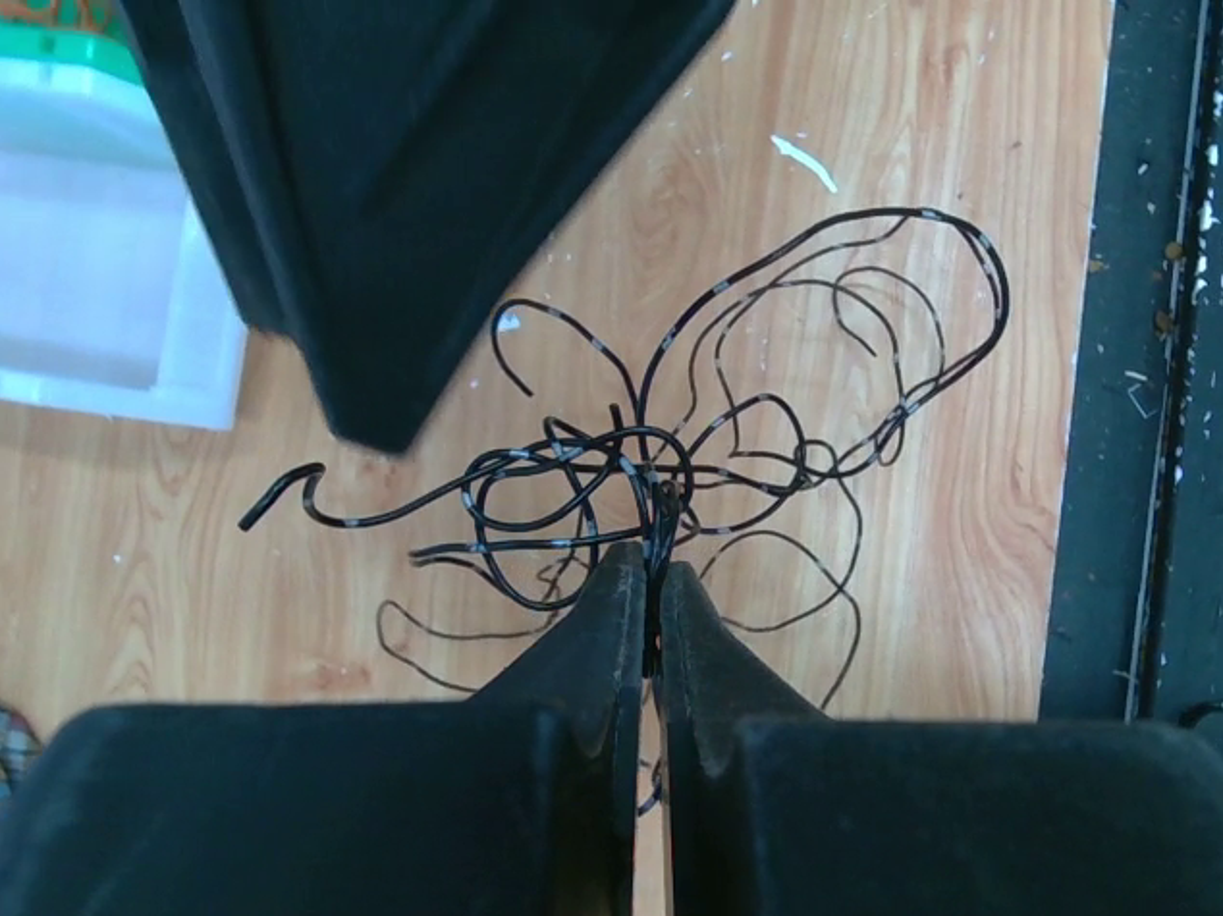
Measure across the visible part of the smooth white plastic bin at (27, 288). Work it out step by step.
Real size: about 12.0 cm
Edges: (11, 400), (50, 65)
Size in pixels = sqrt((50 - 11)^2 + (400 - 65)^2) = 337 px
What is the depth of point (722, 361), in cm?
33.4
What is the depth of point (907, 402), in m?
0.324
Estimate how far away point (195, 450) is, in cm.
36.7
